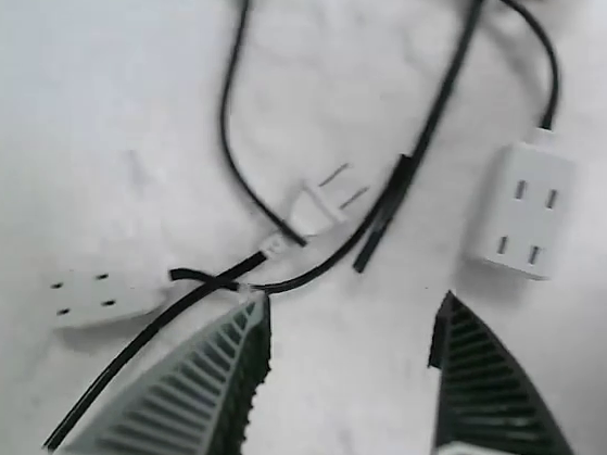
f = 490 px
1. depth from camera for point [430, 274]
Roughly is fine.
About 21 centimetres.
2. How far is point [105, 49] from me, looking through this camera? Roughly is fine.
About 22 centimetres.
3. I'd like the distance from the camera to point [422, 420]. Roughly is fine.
About 21 centimetres.
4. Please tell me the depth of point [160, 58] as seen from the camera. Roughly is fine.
About 22 centimetres.
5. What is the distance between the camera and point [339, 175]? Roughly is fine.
About 21 centimetres.
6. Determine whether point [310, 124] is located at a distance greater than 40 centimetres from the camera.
No.
